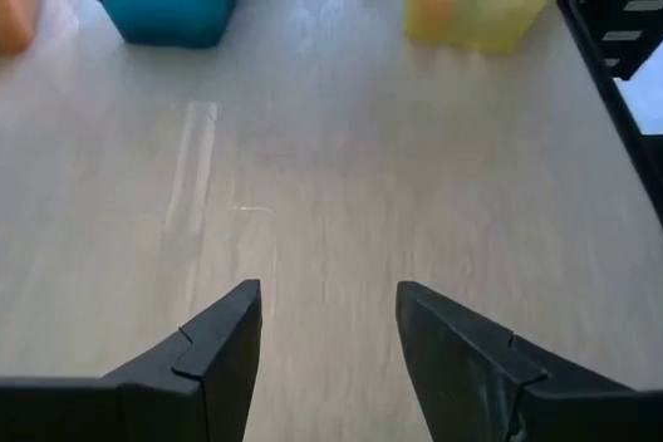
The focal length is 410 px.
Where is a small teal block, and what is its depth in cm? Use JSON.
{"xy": [155, 23], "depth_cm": 40.3}
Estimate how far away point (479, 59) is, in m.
0.395
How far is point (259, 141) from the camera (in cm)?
35.5
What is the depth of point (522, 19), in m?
0.367
